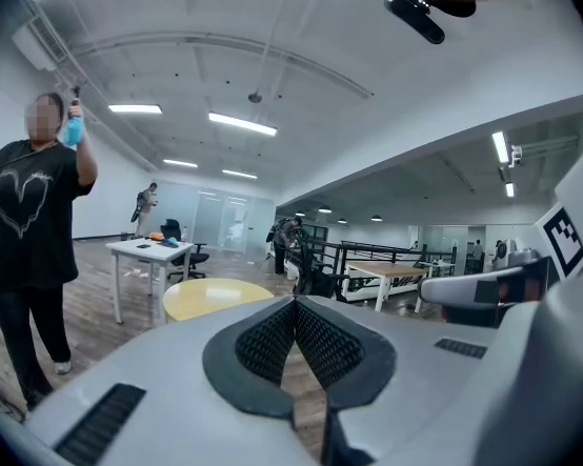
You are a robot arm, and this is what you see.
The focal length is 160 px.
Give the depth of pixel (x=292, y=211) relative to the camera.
643 cm.
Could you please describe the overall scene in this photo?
This is a wide-angle view of a large indoor workspace with desks, chairs, a wood-look floor and ceiling lights. A person in dark clothes stands on the left holding something up, and a few other people are further back. Parts of a gripper fill the foreground.
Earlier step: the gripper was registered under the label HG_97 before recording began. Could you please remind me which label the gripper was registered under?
The gripper was registered under the label HG_97.
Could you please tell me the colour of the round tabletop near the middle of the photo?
Pale yellow
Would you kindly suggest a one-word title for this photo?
Workspace
